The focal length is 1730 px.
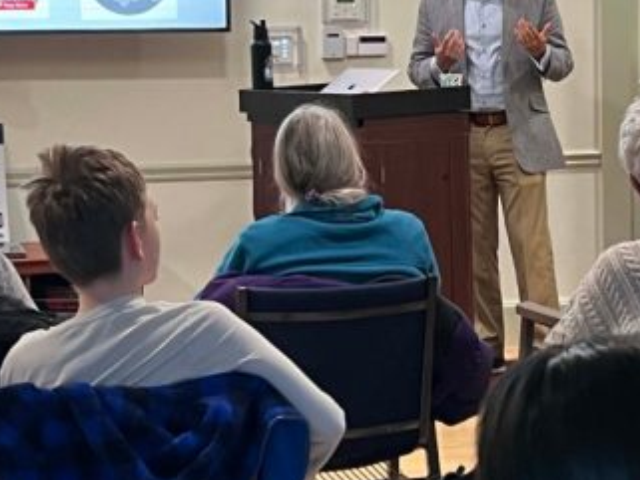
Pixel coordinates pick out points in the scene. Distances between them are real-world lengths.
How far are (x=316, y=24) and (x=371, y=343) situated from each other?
125 inches

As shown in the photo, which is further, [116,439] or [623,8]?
[623,8]

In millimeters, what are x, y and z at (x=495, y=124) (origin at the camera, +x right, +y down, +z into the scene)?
(622, -410, 6124)

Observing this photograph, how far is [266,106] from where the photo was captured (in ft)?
18.5

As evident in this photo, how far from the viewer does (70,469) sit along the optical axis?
2434 mm

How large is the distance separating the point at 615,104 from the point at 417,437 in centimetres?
335

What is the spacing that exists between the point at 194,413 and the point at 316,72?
4.12 m

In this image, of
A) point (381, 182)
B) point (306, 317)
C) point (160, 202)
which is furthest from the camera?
point (160, 202)

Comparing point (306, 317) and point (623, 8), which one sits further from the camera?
point (623, 8)

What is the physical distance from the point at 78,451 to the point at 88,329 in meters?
0.22

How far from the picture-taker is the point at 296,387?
2.55 meters

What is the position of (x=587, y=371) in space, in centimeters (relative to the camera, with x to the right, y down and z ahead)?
(19, 10, 126)

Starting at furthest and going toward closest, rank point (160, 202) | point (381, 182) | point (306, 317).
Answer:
1. point (160, 202)
2. point (381, 182)
3. point (306, 317)

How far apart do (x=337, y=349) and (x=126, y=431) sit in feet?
3.43

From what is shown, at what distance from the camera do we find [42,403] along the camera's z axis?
2.42 metres

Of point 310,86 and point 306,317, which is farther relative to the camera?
point 310,86

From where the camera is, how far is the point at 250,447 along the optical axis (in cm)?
250

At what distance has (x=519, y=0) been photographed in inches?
241

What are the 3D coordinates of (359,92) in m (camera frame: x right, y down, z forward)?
(0.12, -0.45, 5.33)

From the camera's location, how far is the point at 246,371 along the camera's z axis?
99.7 inches

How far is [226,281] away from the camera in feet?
11.7

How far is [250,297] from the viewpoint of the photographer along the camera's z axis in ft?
10.9

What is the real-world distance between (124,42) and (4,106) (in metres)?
0.49
